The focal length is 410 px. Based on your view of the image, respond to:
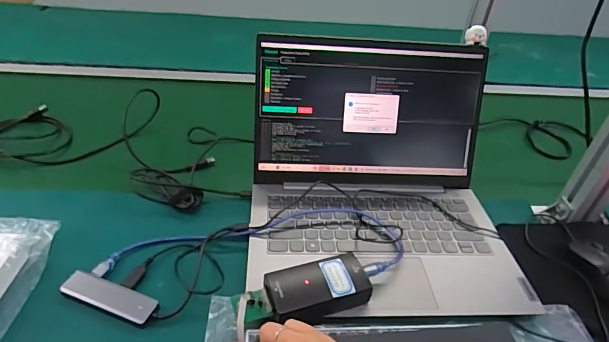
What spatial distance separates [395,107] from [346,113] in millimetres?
70

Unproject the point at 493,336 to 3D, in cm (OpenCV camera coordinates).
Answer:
(18.7, 16.4, 40.3)

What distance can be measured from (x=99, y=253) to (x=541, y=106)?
2.742ft

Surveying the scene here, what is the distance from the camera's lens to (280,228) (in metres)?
0.513

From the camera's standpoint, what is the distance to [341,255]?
44.9 centimetres

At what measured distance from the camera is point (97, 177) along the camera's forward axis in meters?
0.588

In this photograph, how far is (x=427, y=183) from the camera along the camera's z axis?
0.616 metres

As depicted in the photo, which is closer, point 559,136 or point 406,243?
point 406,243

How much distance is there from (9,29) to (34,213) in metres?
0.992

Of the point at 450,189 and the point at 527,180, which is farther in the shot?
the point at 527,180

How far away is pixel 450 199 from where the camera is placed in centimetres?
59.0

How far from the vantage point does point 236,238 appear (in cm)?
49.6

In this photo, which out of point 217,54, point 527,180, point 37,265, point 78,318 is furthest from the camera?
point 217,54

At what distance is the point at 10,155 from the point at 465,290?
66.7 centimetres

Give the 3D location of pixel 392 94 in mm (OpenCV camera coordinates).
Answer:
(124, -108, 575)

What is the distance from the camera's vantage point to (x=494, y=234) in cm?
53.5

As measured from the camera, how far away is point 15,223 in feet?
1.544

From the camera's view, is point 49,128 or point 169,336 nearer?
point 169,336

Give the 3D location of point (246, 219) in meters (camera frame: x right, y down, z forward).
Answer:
(-0.075, 0.062, 0.527)

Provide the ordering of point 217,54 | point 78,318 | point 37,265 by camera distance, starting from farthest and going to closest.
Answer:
1. point 217,54
2. point 37,265
3. point 78,318

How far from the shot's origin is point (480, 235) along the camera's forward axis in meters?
0.535

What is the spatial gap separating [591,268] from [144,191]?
0.582 meters

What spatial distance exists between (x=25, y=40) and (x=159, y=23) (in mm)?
421
